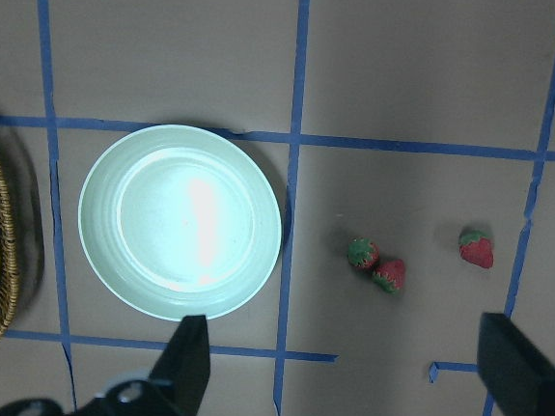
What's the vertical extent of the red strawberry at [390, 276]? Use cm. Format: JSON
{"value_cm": 3.2}

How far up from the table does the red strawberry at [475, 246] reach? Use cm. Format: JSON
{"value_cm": 3.1}

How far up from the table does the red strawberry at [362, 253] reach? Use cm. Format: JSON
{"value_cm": 3.1}

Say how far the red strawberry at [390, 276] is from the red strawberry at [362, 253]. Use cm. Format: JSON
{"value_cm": 3.6}

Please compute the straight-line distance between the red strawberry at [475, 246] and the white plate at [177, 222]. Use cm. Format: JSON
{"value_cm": 29.2}

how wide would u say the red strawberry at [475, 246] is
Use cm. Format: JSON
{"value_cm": 2.9}

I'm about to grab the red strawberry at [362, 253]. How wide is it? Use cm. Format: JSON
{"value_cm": 3.0}

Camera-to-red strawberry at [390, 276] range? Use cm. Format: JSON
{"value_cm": 43.7}

